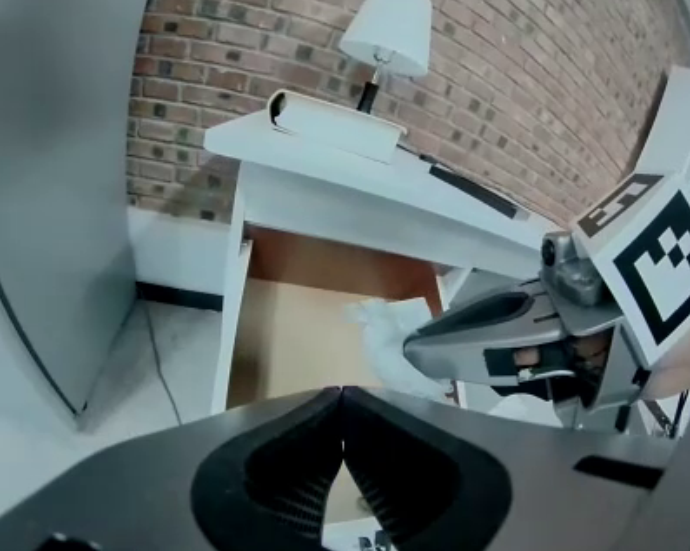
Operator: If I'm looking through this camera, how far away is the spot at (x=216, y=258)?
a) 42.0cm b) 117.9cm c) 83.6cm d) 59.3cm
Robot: c)
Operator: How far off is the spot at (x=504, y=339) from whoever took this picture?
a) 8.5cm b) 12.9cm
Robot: b)
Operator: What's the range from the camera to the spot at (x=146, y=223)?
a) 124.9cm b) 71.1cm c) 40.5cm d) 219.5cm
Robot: b)
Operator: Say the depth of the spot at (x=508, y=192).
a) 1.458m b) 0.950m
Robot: b)
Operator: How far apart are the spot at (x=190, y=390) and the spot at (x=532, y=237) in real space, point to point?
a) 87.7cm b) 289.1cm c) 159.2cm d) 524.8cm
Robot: a)
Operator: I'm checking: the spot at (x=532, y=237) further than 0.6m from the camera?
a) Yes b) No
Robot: b)
